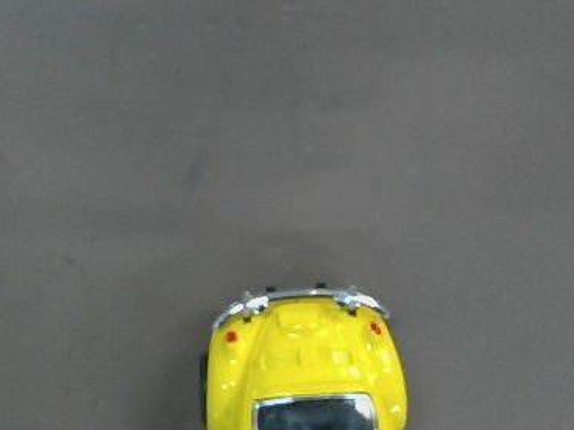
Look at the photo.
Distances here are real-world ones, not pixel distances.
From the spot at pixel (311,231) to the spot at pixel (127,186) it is 2 in.
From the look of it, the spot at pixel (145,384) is 7 in from the camera.
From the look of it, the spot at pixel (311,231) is 7 in from the camera.
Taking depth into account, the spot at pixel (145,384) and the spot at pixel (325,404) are 2 in apart.
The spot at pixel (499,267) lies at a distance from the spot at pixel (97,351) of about 4 in.
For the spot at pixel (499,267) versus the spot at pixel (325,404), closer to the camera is the spot at pixel (325,404).
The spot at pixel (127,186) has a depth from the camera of 7 in.
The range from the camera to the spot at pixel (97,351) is 7 in.
